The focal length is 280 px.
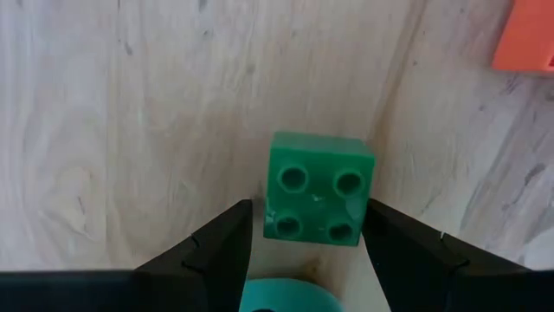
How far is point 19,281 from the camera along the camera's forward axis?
0.036 metres

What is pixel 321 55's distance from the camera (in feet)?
0.289

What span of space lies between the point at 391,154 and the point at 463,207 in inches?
1.42

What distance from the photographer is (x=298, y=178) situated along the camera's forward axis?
81mm

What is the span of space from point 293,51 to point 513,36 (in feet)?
0.221

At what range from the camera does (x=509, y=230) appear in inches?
4.26

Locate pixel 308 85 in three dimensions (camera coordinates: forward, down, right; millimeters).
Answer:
(91, -24, 10)

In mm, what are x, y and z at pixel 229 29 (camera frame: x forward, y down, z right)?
(88, -40, -16)

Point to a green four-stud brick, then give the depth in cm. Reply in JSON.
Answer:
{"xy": [319, 199], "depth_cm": 8.3}

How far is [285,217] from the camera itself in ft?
0.277

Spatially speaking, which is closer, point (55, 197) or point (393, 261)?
point (393, 261)

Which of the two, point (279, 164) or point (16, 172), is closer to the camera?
point (279, 164)

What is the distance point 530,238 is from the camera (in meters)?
0.109

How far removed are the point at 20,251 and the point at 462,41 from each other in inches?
7.14

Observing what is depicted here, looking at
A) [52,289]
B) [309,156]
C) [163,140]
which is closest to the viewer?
[52,289]

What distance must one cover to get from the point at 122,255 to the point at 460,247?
0.391ft

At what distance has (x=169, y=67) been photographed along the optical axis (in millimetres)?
92

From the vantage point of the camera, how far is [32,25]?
0.289ft
